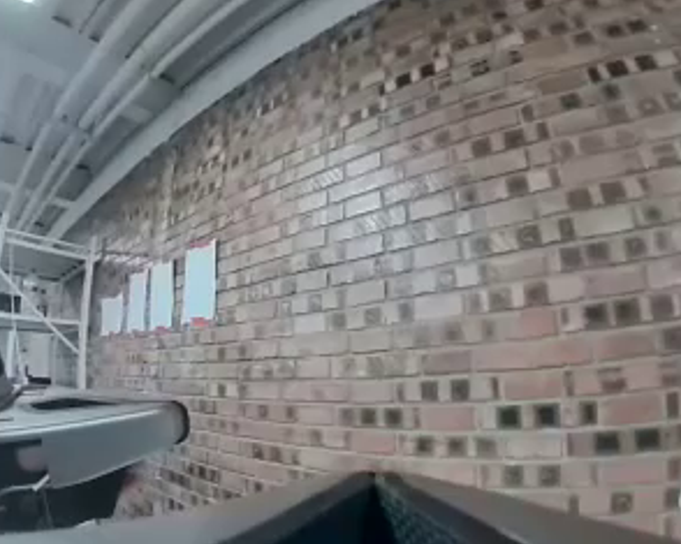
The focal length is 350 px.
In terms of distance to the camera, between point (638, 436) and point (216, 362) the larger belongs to point (216, 362).
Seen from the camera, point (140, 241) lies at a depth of 161.3 cm.
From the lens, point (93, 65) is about 134.9 cm away.
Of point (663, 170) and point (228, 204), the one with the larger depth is point (228, 204).
